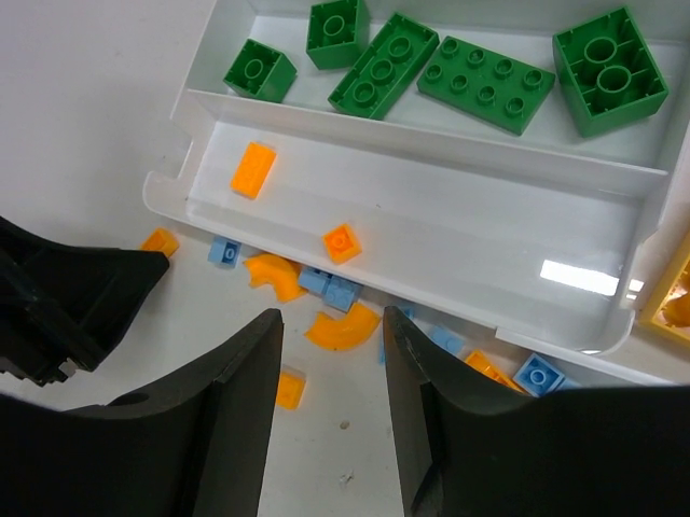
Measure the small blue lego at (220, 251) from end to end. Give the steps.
Real span ≈ 1.7 cm
Edge pixels: (210, 248), (237, 256)
Span in pixels = √((237 − 210)² + (256 − 248)²) = 28 px
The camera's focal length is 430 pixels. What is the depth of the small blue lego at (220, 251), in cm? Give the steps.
Distance = focal length × real span ÷ span in pixels = 430 × 1.7 ÷ 28 = 26.1 cm
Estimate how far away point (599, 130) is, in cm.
19.9
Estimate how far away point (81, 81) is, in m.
0.358
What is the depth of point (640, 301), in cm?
19.0
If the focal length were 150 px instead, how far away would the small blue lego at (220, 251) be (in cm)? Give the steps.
Distance = focal length × real span ÷ span in pixels = 150 × 1.7 ÷ 28 = 9.1 cm
